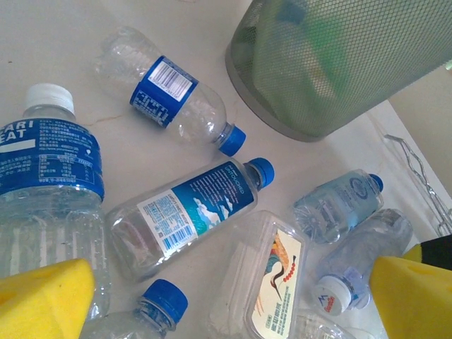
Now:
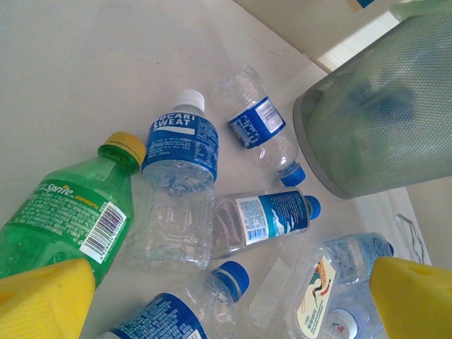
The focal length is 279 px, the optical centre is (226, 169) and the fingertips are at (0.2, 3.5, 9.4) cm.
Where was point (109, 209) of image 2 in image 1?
out of view
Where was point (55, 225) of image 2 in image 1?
out of view
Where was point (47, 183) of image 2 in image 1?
out of view
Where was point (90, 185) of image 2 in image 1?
out of view
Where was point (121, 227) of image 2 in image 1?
out of view
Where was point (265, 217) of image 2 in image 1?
[186, 211]
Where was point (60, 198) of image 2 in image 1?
out of view
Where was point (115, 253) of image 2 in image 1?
out of view
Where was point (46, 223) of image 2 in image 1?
out of view
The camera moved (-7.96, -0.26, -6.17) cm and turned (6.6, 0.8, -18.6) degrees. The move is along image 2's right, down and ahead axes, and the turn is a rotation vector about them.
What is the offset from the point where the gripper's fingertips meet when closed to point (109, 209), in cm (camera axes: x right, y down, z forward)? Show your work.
Same point in image 1: out of view, so can't triangulate
Depth by eye ≈ 15.9 cm
Right of the camera = (x − centre x) × depth ÷ focal length = (109 − 226) × 15.9 ÷ 279 = -6.7 cm
Down from the camera = (y − centre y) × depth ÷ focal length = (209 − 169) × 15.9 ÷ 279 = 2.3 cm
From the fingertips = (right, down, depth) − fingertips = (-6.7, 2.3, 15.9) − (0.2, 3.5, 9.4) = (-6.9, -1.2, 6.5) cm
Is that point where the fingertips would close? no
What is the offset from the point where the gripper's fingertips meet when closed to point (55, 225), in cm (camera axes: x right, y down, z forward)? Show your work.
Same point in image 1: out of view, so can't triangulate
Depth by eye ≈ 14.0 cm
Right of the camera = (x − centre x) × depth ÷ focal length = (55 − 226) × 14.0 ÷ 279 = -8.6 cm
Down from the camera = (y − centre y) × depth ÷ focal length = (225 − 169) × 14.0 ÷ 279 = 2.8 cm
From the fingertips = (right, down, depth) − fingertips = (-8.6, 2.8, 14.0) − (0.2, 3.5, 9.4) = (-8.8, -0.7, 4.6) cm
Is that point where the fingertips would close? no
